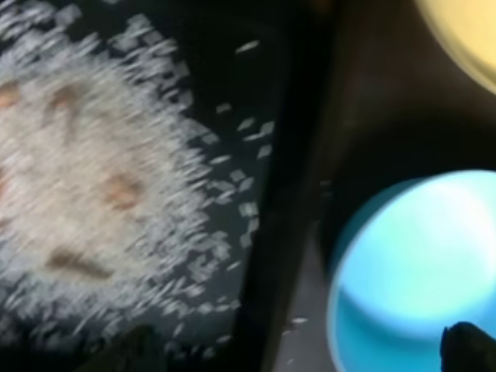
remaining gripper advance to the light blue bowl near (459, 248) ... 13.6 cm
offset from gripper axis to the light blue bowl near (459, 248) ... right by 8.4 cm and down by 6.8 cm
